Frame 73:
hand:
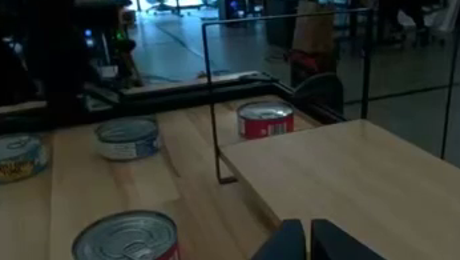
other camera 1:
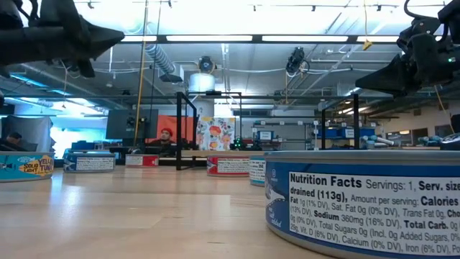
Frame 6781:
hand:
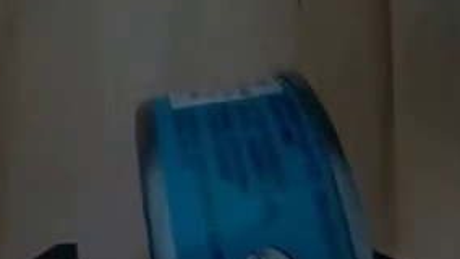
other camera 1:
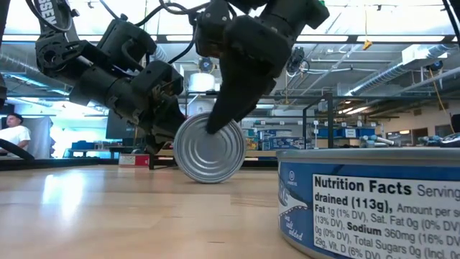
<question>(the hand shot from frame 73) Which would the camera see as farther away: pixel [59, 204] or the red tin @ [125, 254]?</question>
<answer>Pixel [59, 204].</answer>
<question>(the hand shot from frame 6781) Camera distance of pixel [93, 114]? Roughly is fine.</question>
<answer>7 in.</answer>
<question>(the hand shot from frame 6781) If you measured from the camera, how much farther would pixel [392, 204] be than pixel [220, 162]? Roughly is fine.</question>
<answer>3 in.</answer>
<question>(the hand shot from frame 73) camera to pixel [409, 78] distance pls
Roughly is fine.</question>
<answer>150 in.</answer>
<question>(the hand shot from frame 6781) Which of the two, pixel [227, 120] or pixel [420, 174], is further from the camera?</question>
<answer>Pixel [420, 174].</answer>
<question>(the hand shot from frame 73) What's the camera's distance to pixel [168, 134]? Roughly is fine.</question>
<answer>26 in.</answer>
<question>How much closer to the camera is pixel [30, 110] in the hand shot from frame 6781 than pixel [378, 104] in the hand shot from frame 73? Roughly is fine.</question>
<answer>124 in.</answer>
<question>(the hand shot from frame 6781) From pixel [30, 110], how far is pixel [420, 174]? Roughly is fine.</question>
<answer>5 in.</answer>
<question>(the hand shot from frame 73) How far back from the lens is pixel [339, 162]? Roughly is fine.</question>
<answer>17 in.</answer>
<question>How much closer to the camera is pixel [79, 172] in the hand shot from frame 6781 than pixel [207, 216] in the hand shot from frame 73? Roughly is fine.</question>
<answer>11 in.</answer>
